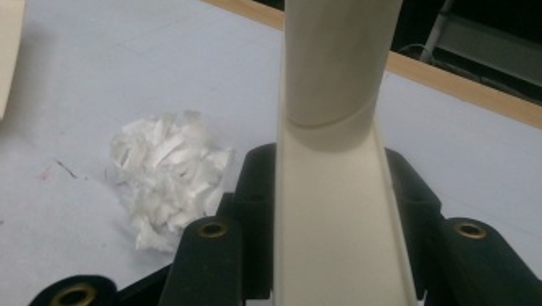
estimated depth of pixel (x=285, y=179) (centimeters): 8.7
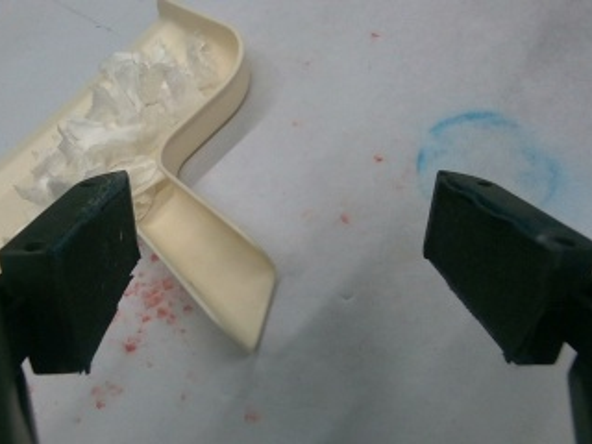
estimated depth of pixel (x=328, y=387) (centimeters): 12.6
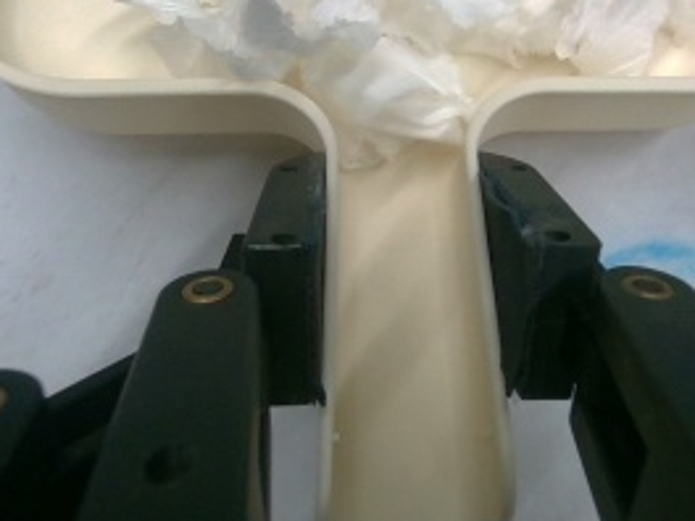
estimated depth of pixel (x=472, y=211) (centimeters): 9.2
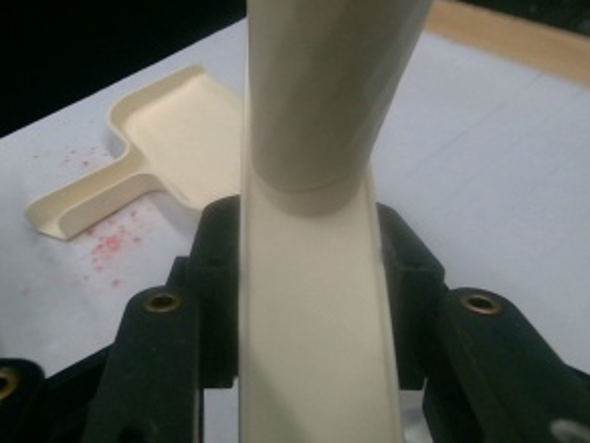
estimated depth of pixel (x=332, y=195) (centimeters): 9.2
